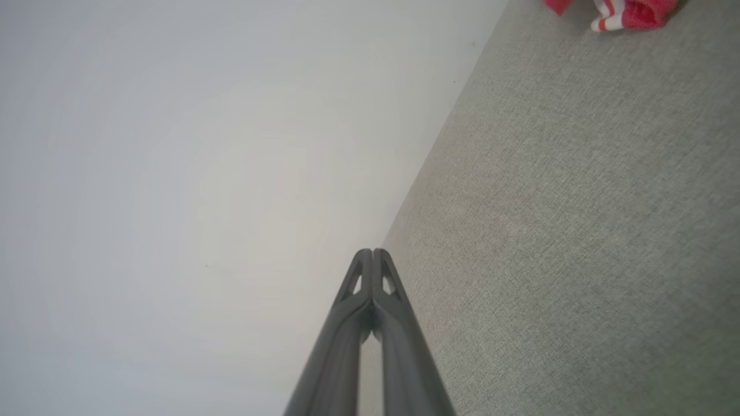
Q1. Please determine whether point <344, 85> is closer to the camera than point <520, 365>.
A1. no

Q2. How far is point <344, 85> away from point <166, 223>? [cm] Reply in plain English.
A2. I get 45.7 centimetres.

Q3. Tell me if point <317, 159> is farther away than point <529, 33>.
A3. yes

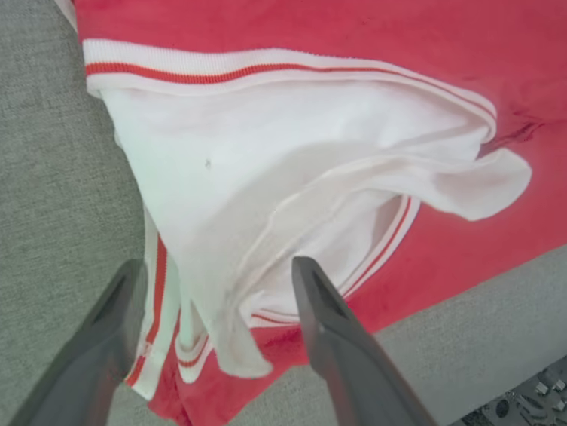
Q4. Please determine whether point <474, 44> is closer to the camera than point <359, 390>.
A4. no

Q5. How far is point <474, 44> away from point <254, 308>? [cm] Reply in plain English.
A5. I get 18.7 centimetres.

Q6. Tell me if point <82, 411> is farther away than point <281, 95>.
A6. no

